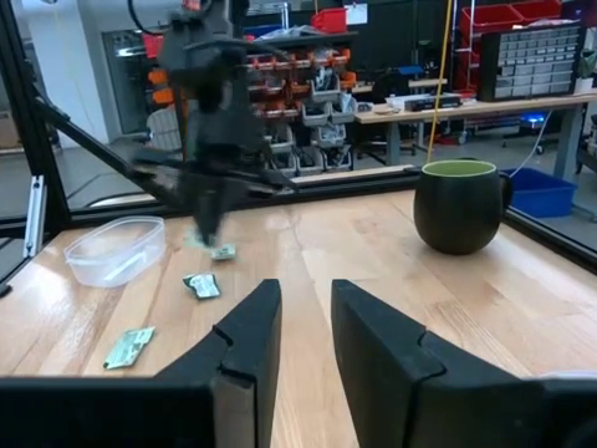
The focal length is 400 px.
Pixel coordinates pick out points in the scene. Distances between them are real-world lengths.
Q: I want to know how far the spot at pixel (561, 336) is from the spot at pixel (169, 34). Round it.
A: Looks like 46 cm.
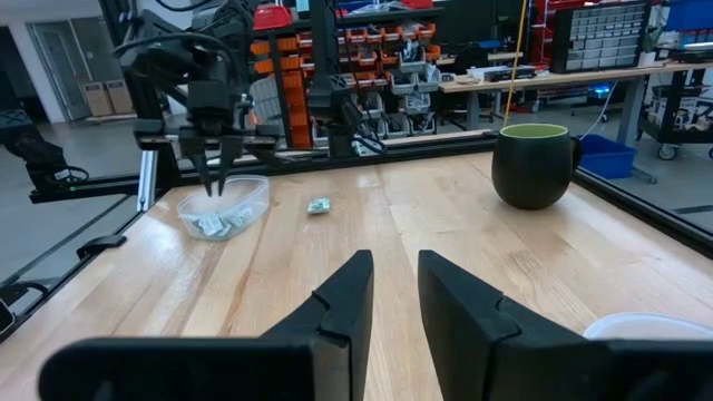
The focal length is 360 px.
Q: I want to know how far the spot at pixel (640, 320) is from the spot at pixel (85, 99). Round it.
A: Looks like 658 cm.
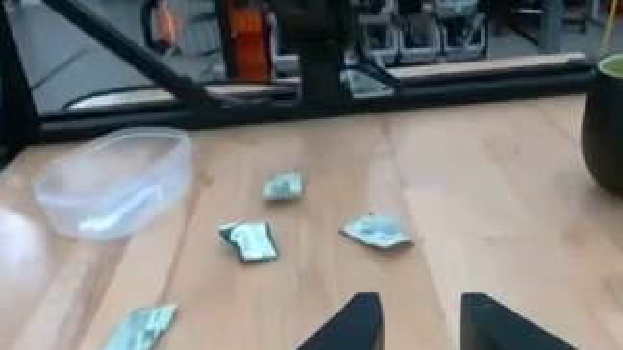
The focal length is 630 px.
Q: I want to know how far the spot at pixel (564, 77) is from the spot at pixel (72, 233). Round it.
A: Looks like 58 cm.
